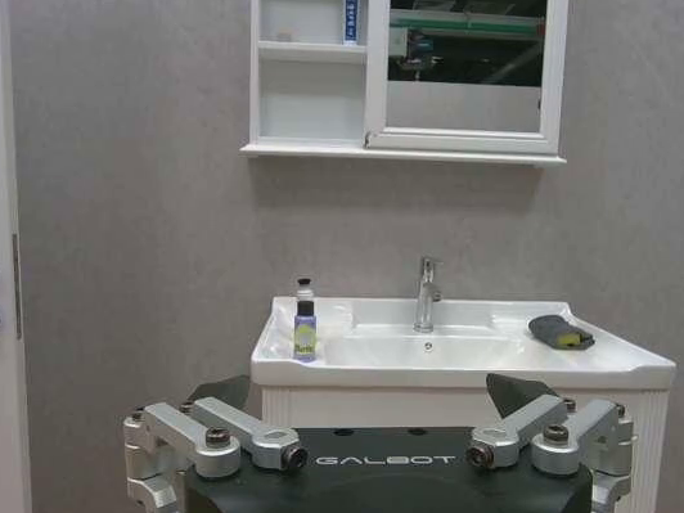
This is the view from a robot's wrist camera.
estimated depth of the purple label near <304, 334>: 1.02 metres
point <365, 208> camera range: 1.35 metres
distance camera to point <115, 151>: 1.31 metres
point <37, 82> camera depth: 1.28 metres
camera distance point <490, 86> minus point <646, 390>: 0.32 metres
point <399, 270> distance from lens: 1.37 metres
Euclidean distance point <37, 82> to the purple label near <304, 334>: 0.96 metres
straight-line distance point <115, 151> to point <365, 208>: 0.67 metres
